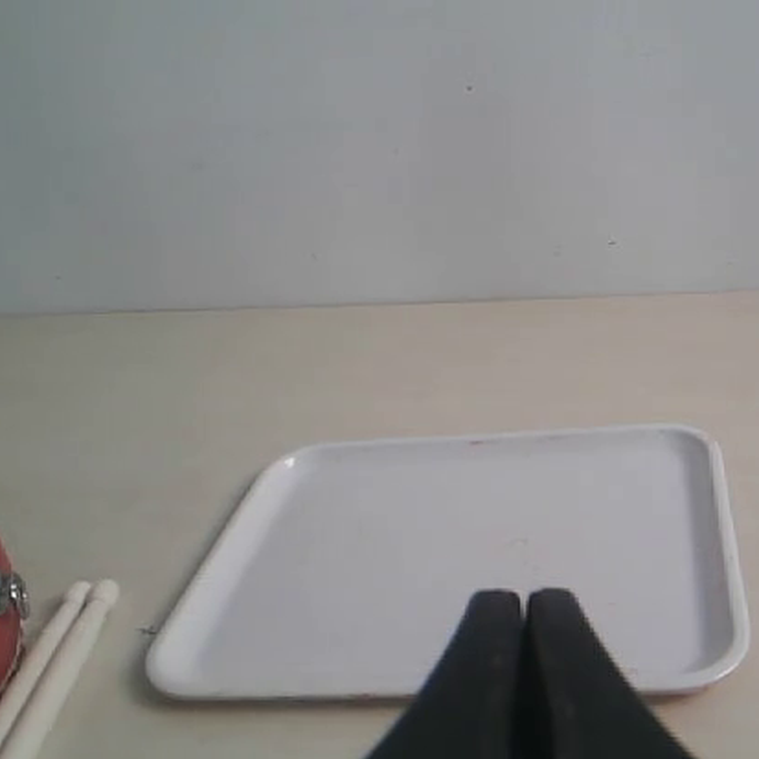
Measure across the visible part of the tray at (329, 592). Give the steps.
Real span ≈ 26.2 cm
Edge pixels: (201, 567), (735, 557)
Span in the image = √((735 - 201)² + (567 - 557)²) = 534 px
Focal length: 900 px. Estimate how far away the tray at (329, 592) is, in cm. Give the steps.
Distance from the camera = focal length · real span / span in the image = 900 · 26.2 / 534 = 44.2 cm
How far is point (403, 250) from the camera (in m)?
0.728
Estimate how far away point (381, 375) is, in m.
0.637
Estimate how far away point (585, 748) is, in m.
0.079
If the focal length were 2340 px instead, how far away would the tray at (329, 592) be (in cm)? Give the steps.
Distance from the camera = focal length · real span / span in the image = 2340 · 26.2 / 534 = 114.8 cm
